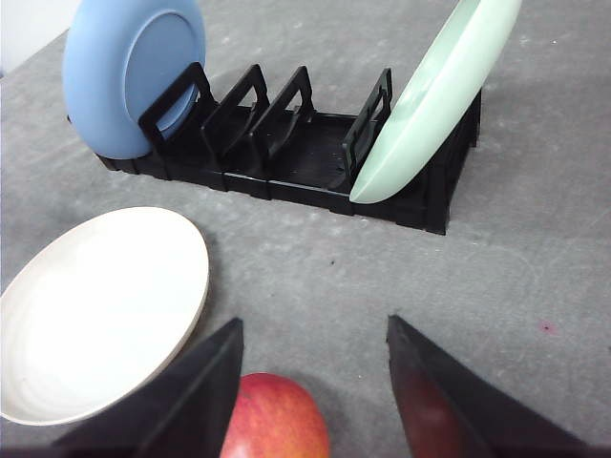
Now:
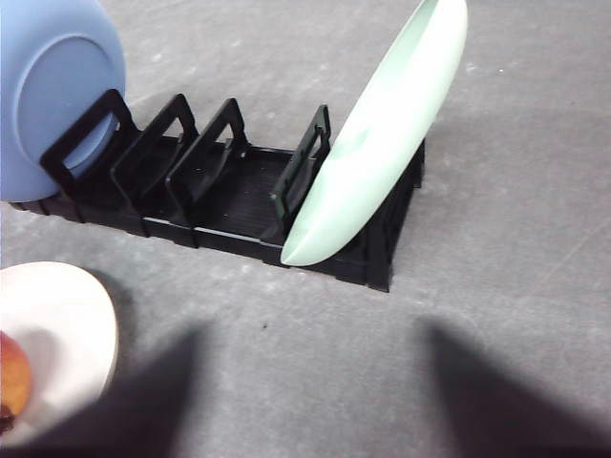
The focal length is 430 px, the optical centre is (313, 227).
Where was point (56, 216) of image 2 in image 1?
[146, 174]
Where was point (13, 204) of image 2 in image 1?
[109, 164]
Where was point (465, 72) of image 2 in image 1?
[519, 45]
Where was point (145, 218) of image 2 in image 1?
[226, 174]
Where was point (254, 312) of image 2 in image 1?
[323, 251]
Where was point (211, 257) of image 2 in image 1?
[283, 207]
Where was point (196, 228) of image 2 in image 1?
[270, 181]
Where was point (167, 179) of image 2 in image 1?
[250, 134]
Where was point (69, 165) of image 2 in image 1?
[160, 128]
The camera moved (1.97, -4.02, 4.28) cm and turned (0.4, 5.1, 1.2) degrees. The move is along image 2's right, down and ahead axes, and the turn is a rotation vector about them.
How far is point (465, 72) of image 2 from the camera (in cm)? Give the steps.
Match in image 1: (519, 45)
Lens distortion: small
Corrected for the turn = (519, 45) rotated by (-0.4, -5.1, -1.2) degrees = (470, 51)
Shift in y = 51 − 72 = -21 px
Pixels from centre = 51 − 227 = -176 px
Depth = (focal length × move down − pixels from centre × move ahead) ÷ shift = (430 × (-4.02) − (-176) × 4.28) ÷ (-21) = (-1728.6 − (-753.28)) ÷ (-21) = -975.32 ÷ (-21) = 46.4 cm
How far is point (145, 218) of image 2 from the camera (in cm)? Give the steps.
Match in image 1: (226, 174)
Lens distortion: small
Corrected for the turn = (226, 174) rotated by (-0.4, -5.1, -1.2) degrees = (184, 178)
Shift in y = 178 − 218 = -40 px
Pixels from centre = 178 − 227 = -49 px
Depth = (focal length × move down − pixels from centre × move ahead) ÷ shift = (430 × (-4.02) − (-49) × 4.28) ÷ (-40) = (-1728.6 − (-209.72)) ÷ (-40) = -1518.88 ÷ (-40) = 38.0 cm
